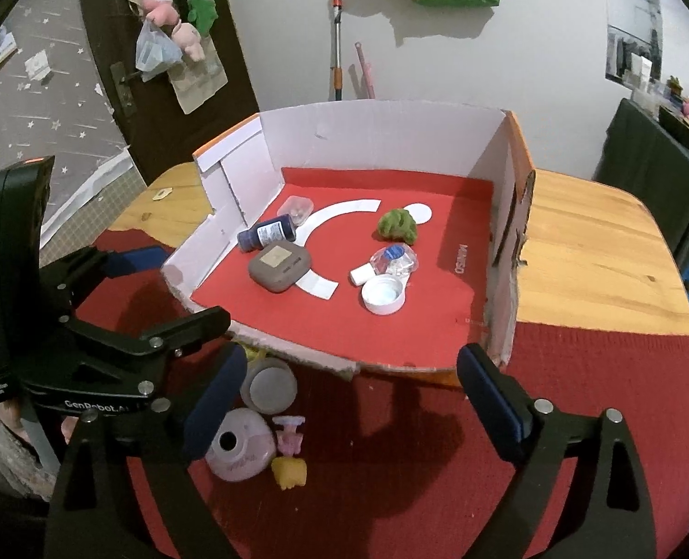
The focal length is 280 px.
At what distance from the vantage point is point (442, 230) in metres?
0.256

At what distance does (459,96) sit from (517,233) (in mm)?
1137

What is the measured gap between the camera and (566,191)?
276mm

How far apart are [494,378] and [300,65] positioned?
1.515m

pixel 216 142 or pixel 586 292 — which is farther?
pixel 216 142

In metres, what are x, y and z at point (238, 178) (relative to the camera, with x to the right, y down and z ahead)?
(-0.120, -0.113, 0.290)

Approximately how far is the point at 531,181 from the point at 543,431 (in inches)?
4.67

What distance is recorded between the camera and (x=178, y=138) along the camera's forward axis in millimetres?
1020

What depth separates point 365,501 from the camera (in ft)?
0.432

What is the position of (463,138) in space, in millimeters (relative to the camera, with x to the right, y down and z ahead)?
(112, -132, 229)

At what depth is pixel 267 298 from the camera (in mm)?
240

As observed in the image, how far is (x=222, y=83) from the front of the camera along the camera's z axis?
43.81 inches

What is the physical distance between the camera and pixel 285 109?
10.90 inches

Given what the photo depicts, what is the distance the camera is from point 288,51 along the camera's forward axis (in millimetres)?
1054

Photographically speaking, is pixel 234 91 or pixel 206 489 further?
pixel 234 91

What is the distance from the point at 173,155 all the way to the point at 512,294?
1365mm
